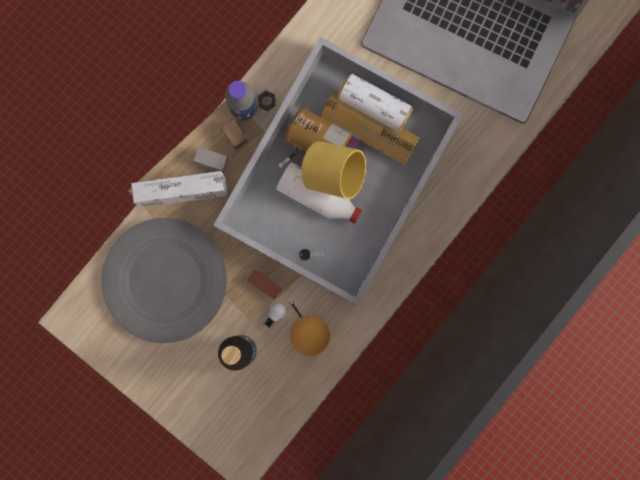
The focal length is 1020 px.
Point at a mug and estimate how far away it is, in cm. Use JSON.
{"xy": [329, 169], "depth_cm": 178.0}
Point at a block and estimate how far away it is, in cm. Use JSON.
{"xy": [211, 159], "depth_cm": 191.2}
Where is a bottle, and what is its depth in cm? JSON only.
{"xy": [315, 198], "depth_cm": 188.2}
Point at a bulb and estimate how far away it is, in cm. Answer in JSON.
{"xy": [275, 314], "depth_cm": 189.9}
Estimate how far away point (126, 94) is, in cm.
273.9
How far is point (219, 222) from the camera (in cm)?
186.2
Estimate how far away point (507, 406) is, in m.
2.68
